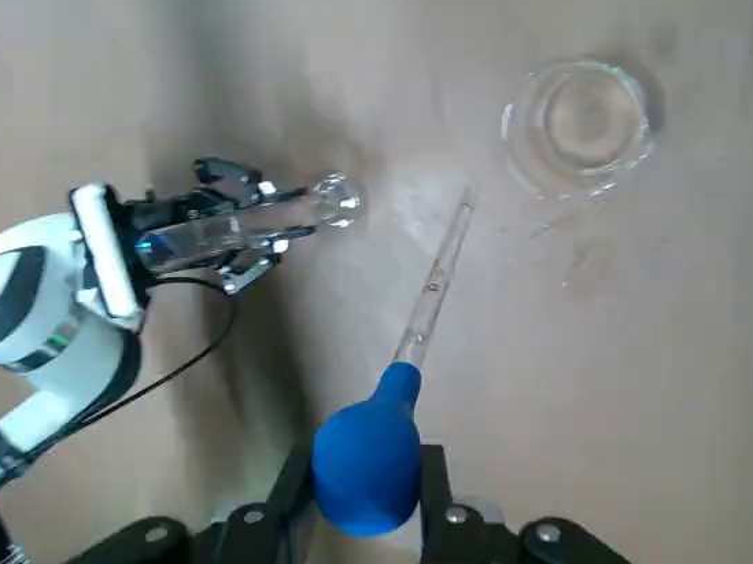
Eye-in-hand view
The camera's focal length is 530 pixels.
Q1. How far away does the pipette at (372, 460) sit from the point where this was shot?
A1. Approx. 13.3 centimeters.

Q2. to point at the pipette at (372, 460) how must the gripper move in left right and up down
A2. 0.2 centimeters to the right; 1.2 centimeters up.

